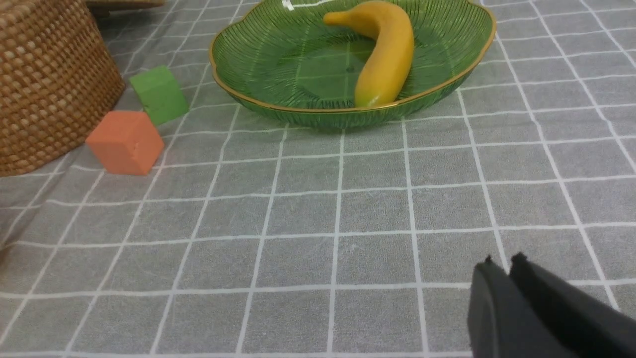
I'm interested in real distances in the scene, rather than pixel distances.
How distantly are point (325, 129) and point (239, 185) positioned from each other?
3.39 inches

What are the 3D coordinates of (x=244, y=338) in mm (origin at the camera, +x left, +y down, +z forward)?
(45, 82, 245)

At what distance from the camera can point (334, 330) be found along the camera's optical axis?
0.241 m

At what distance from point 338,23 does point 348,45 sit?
0.092ft

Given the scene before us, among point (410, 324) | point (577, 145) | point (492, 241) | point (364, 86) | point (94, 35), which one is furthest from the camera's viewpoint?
point (94, 35)

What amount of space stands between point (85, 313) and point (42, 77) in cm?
20.3

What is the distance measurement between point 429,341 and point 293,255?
97 mm

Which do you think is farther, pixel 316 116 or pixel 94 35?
pixel 94 35

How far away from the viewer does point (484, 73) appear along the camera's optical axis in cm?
39.9

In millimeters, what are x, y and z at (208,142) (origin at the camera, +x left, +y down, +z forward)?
(100, -38, 380)

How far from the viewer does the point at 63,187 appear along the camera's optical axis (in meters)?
0.359

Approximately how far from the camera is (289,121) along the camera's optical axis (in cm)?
35.5

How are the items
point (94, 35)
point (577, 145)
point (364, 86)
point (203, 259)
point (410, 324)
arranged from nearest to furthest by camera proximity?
point (410, 324), point (203, 259), point (577, 145), point (364, 86), point (94, 35)

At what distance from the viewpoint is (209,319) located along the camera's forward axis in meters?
0.257

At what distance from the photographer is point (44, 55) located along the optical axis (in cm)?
35.6

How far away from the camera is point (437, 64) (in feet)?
1.363

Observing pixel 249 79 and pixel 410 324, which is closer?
pixel 410 324

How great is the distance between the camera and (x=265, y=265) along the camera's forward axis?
279mm

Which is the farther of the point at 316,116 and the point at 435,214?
the point at 316,116

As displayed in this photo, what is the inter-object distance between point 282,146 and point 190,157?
0.254 feet

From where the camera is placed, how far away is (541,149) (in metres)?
0.319

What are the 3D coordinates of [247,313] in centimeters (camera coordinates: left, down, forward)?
(4.6, 7.2, 25.7)

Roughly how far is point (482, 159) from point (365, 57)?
0.181 meters
